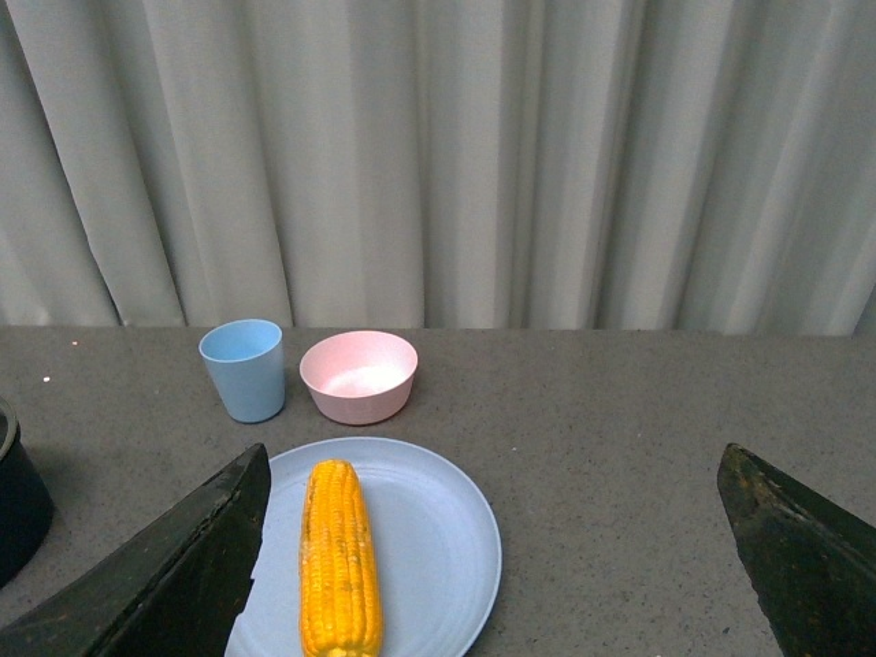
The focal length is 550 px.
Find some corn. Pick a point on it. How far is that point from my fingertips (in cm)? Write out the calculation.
Where the fingertips would meet: at (481, 457), depth ≈ 10.0 cm
Corn: at (342, 616), depth ≈ 31.5 cm
Forward = object depth − fingertip depth = 31.5 − 10.0 = 21.5 cm
Right of the fingertips ≈ -6.4 cm
Down from the fingertips ≈ 14.1 cm
Distance = √(forward² + right² + down²) = √(21.5² + (-6.4)² + 14.1²) = 26.5 cm
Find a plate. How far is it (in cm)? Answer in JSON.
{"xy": [433, 520], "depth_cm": 42.9}
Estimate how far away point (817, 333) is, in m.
0.70
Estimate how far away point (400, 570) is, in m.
0.39
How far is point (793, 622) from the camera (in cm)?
8.1
